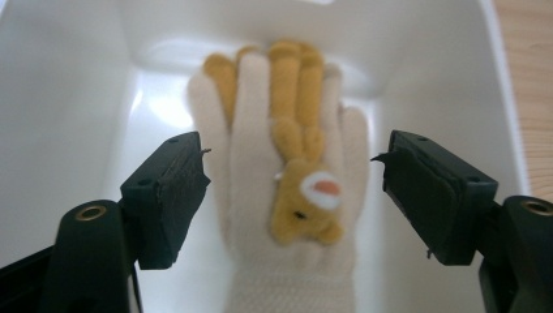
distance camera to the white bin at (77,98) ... 5.6 inches
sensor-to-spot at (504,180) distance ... 4.7 inches
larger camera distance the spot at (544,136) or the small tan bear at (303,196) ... the spot at (544,136)
